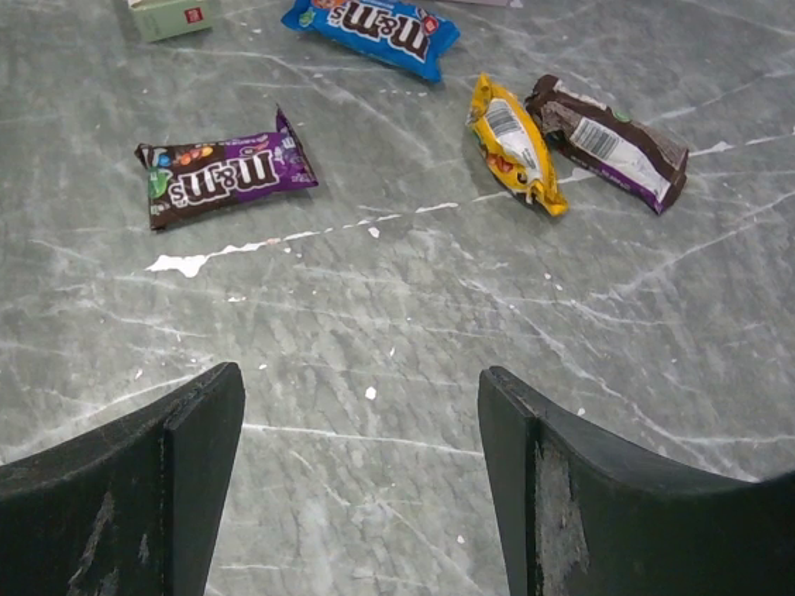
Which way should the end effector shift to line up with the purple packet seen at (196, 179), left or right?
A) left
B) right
A
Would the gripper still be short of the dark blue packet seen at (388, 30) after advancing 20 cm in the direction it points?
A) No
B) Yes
B
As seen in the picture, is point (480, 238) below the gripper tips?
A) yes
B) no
B
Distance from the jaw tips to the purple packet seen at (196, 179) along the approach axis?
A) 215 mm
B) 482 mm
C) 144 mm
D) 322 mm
A
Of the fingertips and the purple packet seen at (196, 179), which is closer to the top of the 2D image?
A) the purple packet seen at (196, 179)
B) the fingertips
A
